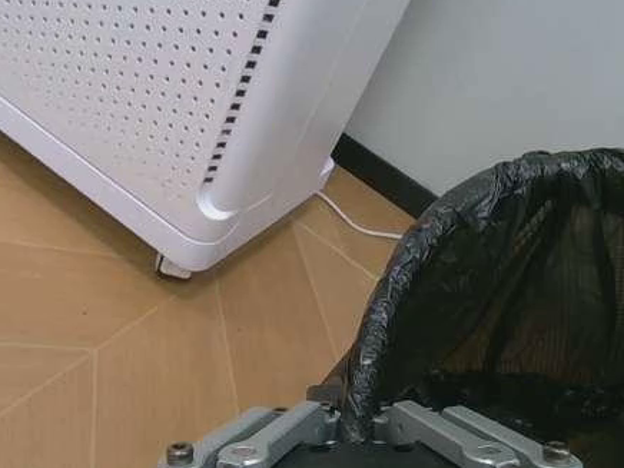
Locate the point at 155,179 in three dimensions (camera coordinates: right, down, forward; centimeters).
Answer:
(-16.0, -5.5, 57.8)

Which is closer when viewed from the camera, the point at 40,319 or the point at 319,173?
the point at 40,319

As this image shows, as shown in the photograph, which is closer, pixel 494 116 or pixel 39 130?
pixel 39 130

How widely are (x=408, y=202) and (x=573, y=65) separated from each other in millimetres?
346

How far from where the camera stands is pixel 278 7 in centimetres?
45.8

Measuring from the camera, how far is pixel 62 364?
0.533 metres

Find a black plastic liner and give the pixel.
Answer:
(547, 286)

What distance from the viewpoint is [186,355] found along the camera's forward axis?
1.971 feet

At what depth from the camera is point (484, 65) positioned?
89.1 cm

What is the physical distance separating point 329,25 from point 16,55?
1.127 ft

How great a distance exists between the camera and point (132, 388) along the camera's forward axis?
0.544 m

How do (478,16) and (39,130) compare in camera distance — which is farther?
(478,16)

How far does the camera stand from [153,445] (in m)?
0.508

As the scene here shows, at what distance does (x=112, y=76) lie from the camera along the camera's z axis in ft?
1.814

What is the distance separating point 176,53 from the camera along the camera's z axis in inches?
20.02

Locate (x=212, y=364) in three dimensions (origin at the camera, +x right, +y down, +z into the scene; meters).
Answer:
(-0.108, 0.142, 0.607)

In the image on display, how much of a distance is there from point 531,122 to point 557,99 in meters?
0.050

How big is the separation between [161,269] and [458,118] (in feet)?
1.841
